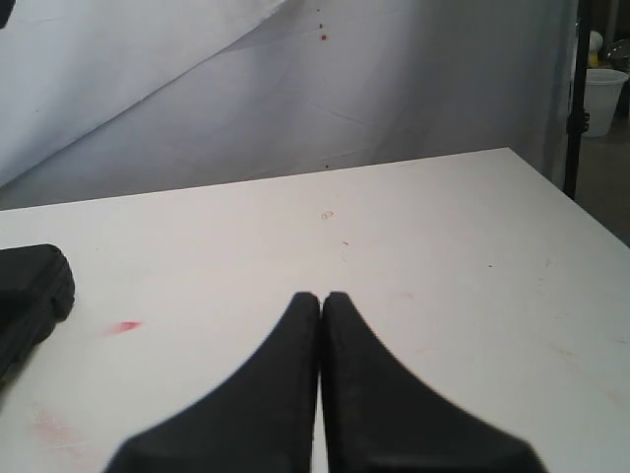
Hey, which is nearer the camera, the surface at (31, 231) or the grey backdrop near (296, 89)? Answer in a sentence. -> It's the surface at (31, 231).
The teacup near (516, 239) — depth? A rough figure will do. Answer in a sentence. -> I don't see any teacup in this image.
